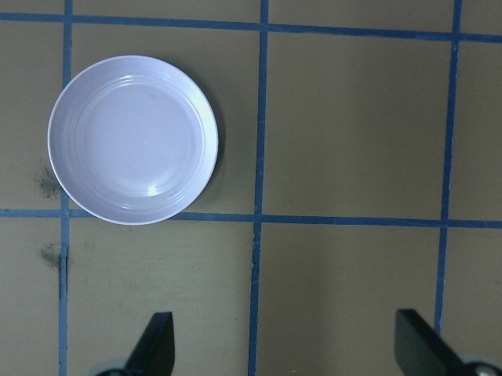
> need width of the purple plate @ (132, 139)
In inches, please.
Approx. 7.9 in
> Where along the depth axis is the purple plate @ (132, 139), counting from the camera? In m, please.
Approx. 0.450 m
